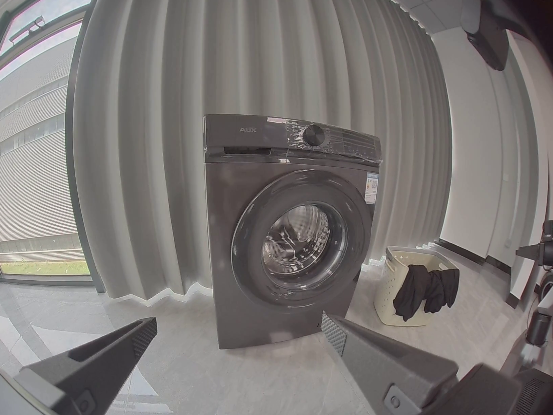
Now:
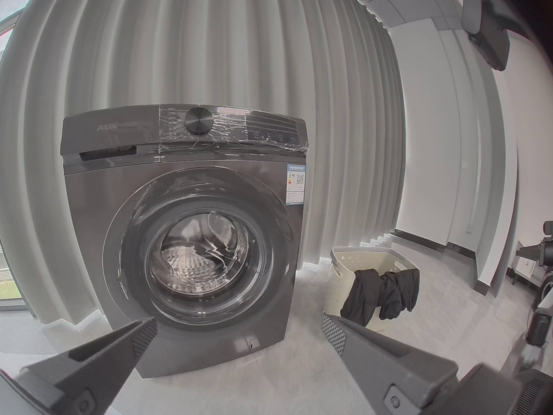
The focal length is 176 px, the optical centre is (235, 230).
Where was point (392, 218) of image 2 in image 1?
[437, 226]
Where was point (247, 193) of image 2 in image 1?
[343, 193]
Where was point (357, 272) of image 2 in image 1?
[410, 266]
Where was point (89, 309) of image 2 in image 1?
[160, 287]
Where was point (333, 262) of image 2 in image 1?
[388, 259]
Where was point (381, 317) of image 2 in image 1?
[425, 310]
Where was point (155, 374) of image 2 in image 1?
[232, 346]
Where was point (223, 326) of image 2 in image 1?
[307, 300]
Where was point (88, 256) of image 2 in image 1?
[214, 232]
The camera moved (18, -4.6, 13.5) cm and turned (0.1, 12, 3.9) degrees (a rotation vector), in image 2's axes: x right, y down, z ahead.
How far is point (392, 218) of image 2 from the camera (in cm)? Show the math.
In image 1: (437, 226)
Lens distortion: too large to triangulate
Estimated depth ≈ 175.1 cm
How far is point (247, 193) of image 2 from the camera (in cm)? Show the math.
In image 1: (343, 193)
Lens distortion: too large to triangulate
Estimated depth ≈ 37.9 cm
